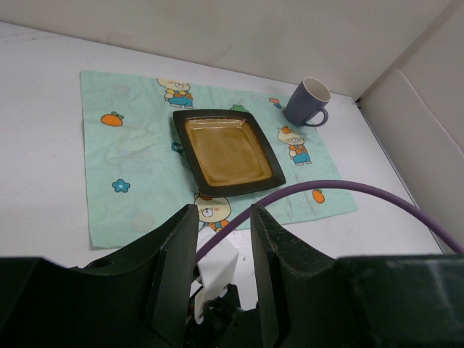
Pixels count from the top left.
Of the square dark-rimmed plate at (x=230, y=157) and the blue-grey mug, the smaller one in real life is the blue-grey mug.
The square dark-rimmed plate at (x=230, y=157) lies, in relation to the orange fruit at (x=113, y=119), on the right side of it in the image.
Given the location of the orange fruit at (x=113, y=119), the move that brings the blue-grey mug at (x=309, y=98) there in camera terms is 392 mm to the left, 81 mm down and 148 mm back.
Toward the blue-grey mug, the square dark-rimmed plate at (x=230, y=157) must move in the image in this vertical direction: up.
